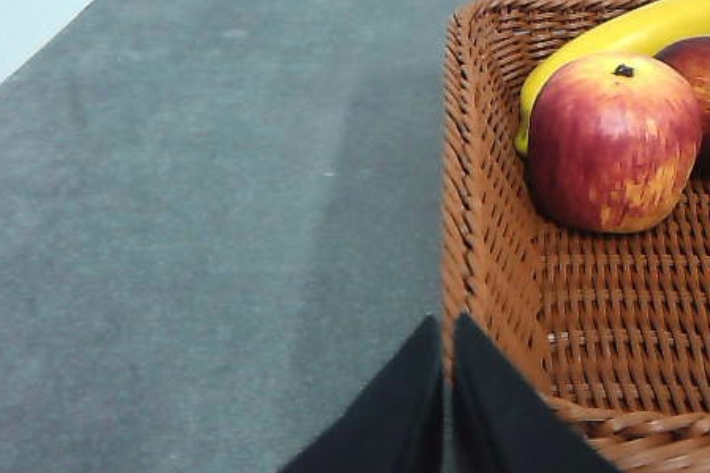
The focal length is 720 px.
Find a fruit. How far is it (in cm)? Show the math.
Location: (614, 151)
Edge pixels: (602, 232), (625, 55)
Size in pixels = √((625 − 602)² + (232 − 55)²) = 178 px
Real size ≈ 7.5 cm
Depth = focal length × real size / size in pixels = 720 × 7.5 / 178 = 30.3 cm
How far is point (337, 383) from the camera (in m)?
0.261
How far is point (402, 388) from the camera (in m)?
0.095
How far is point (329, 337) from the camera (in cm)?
28.0
